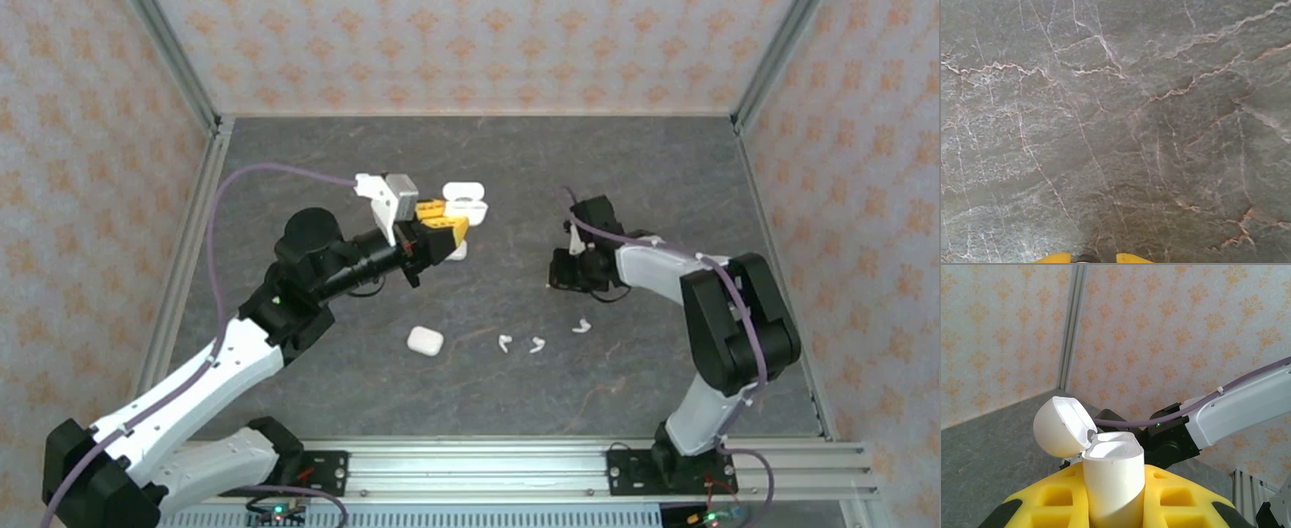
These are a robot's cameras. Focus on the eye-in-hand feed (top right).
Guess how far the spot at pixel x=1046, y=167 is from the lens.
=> 9.9 centimetres
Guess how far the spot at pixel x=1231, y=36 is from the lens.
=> 8.5 centimetres
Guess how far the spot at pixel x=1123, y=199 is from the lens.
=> 9.4 centimetres
